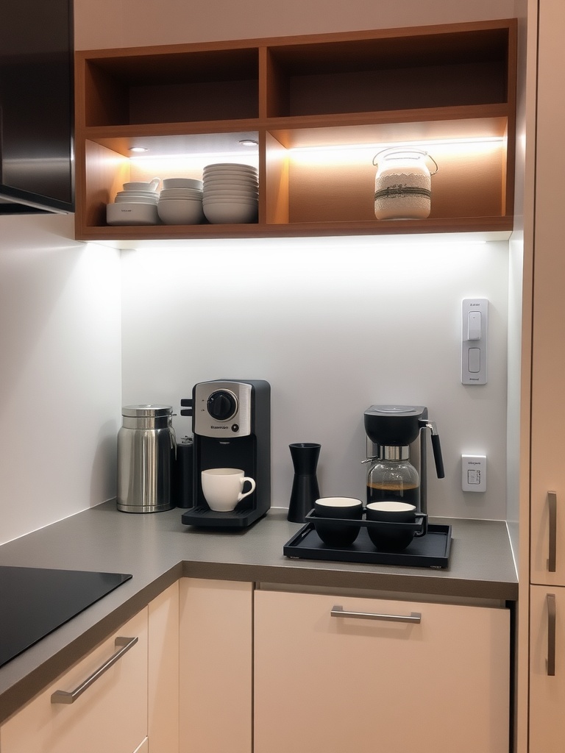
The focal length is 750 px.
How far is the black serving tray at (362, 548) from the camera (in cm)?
165.0
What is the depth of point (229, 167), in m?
1.969
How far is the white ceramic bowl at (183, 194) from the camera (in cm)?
201.4
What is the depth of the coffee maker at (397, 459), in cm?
190.3
